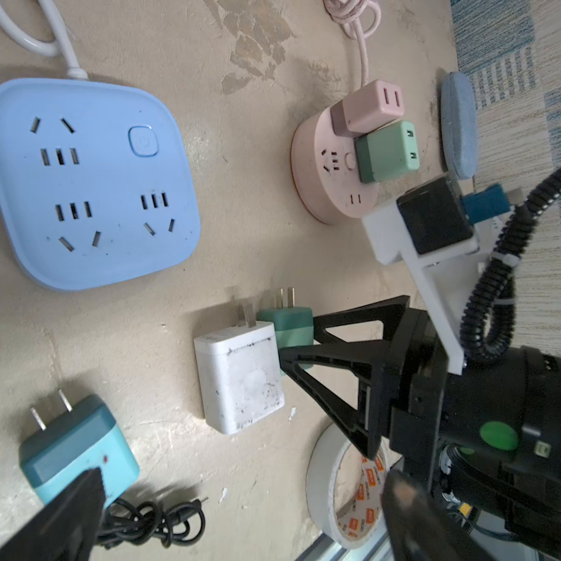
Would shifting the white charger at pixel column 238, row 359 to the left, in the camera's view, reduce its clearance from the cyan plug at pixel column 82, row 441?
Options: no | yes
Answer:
yes
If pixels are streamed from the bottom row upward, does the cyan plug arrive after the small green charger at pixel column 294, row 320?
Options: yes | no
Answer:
no
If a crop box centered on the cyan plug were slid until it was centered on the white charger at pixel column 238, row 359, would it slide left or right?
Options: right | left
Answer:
right
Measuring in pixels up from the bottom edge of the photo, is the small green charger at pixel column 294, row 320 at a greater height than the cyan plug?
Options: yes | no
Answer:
yes
